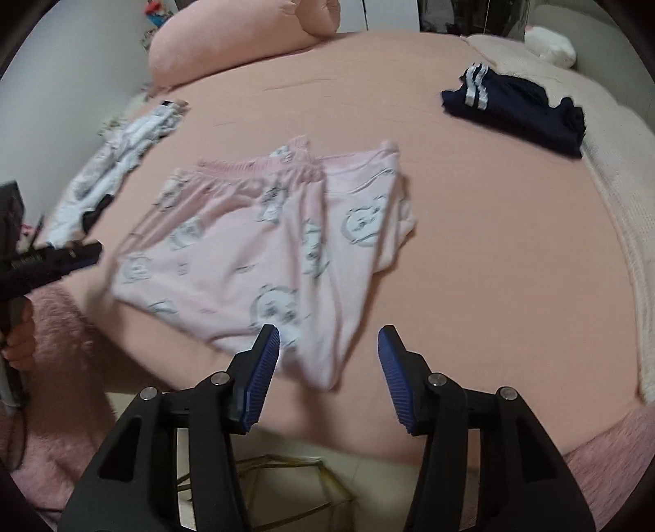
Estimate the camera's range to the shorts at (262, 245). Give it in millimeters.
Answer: 183 millimeters.
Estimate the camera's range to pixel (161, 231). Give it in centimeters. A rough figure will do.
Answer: 22 centimeters.
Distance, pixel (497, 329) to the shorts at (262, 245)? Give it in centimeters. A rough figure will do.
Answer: 18 centimeters.
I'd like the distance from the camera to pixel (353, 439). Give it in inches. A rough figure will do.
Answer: 5 inches.
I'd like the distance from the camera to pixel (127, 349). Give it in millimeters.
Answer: 178 millimeters.
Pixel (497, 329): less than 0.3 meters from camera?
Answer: Yep.
